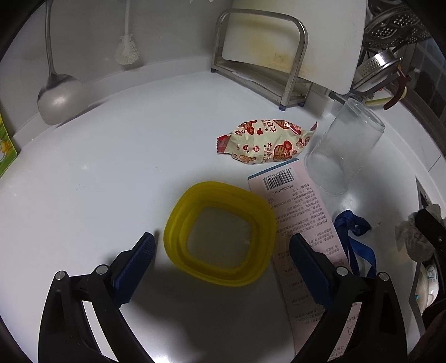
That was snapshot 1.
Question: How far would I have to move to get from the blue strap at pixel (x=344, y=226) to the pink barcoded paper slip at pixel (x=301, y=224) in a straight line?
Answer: Roughly 5.2 centimetres.

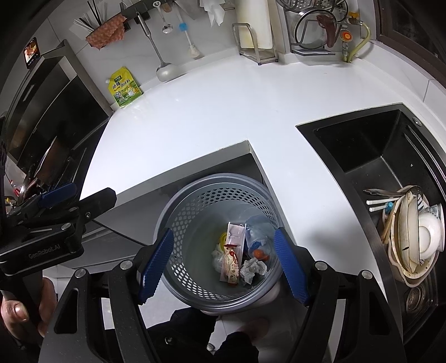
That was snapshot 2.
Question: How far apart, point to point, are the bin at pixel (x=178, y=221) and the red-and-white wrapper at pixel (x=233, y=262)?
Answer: Roughly 19.0 centimetres.

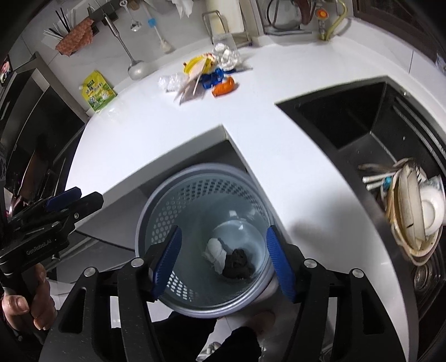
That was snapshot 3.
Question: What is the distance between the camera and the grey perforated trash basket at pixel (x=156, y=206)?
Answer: Roughly 33.1 centimetres.

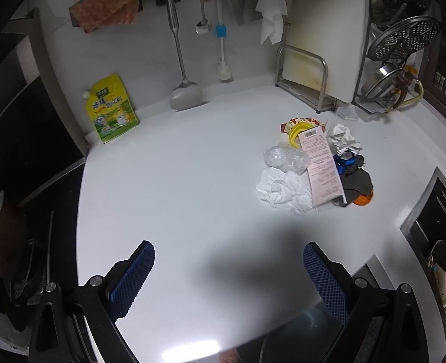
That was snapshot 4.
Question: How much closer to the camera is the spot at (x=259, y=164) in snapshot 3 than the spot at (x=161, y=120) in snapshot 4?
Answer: 28.1 centimetres.

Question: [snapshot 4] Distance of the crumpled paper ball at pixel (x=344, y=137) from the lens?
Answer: Roughly 29.3 centimetres.

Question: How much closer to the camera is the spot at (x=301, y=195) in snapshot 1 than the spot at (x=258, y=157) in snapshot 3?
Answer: 8.6 centimetres.

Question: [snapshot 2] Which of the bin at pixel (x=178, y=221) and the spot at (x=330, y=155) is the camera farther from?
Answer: The bin at pixel (x=178, y=221).

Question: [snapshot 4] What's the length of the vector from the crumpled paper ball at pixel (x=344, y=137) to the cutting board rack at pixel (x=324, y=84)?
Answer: Roughly 20.1 centimetres.

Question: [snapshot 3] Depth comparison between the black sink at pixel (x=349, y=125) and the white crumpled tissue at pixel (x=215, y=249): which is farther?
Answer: The white crumpled tissue.

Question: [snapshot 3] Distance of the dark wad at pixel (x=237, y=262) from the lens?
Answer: Roughly 42.9 centimetres.

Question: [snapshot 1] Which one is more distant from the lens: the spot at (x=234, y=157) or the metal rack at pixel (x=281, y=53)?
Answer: The metal rack at pixel (x=281, y=53).

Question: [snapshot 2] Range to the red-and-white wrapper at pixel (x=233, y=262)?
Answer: Roughly 44.0 centimetres.

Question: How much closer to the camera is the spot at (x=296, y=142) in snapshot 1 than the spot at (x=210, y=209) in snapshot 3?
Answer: 27.8 centimetres.

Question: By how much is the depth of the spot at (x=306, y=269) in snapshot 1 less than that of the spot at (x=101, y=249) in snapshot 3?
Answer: 39.9 centimetres.

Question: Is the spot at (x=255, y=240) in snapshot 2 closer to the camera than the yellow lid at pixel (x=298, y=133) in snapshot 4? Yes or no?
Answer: No.

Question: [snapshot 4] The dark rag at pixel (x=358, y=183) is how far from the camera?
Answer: Roughly 26.1 centimetres.

